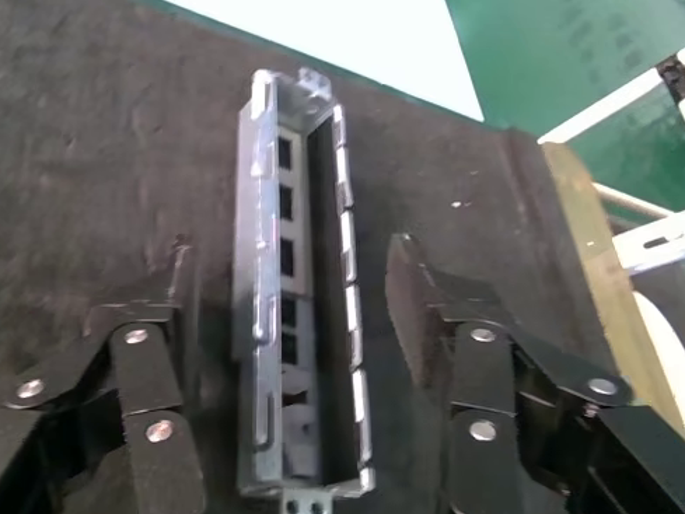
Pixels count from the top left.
Depth of the spot at x=60, y=279 from the viewer in centimetres?
Answer:
14.9
Kindly provide the distance between the spot at x=185, y=500 and the spot at x=468, y=418. (Unit: centimetres)
Answer:
4.5
What distance is the spot at x=468, y=418 from the camera at in centimetres?
Answer:
9.9
